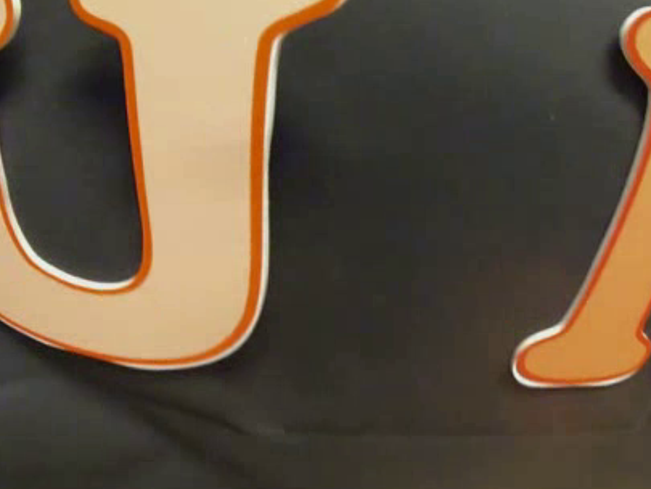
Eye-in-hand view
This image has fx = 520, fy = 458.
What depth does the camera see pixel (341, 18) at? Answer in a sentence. Seen from the camera, pixel (341, 18) lies at a depth of 24 cm.
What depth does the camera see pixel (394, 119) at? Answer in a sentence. Seen from the camera, pixel (394, 119) lies at a depth of 26 cm.
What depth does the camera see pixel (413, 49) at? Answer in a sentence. Seen from the camera, pixel (413, 49) lies at a depth of 25 cm.
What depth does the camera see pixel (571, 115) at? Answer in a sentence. Seen from the camera, pixel (571, 115) lies at a depth of 26 cm.
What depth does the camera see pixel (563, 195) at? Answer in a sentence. Seen from the camera, pixel (563, 195) lies at a depth of 28 cm.
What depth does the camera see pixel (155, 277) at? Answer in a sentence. Seen from the camera, pixel (155, 277) lies at a depth of 30 cm.
